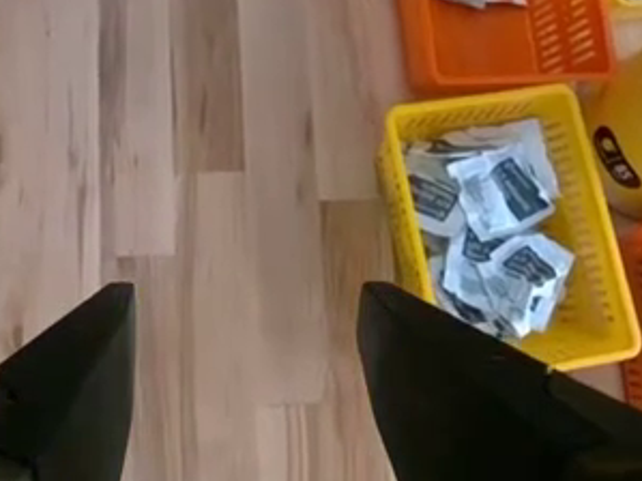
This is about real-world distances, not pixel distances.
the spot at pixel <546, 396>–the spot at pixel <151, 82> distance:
14.8 inches
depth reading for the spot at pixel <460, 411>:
3.1 inches
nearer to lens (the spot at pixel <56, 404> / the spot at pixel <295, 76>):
the spot at pixel <56, 404>
